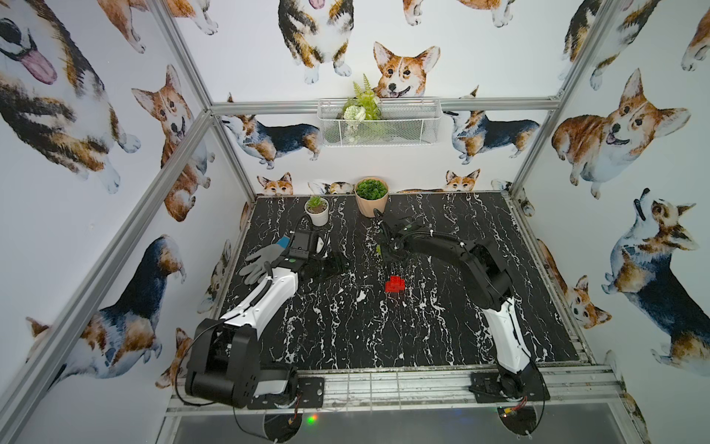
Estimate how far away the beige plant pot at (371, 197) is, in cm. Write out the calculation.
Real size ≈ 13.1 cm
Edge pixels: (354, 197), (388, 197)
Size in pixels = 388 - 354 = 34 px
Focal length ≈ 280 px
Distance from the camera = focal length * real size / size in pixels = 280 * 13.1 / 34 = 107.9 cm
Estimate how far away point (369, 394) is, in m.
0.755
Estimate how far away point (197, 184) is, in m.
0.877
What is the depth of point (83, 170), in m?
0.526
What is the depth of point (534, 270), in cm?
99.8
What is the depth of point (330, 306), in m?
0.915
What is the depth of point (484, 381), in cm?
76.1
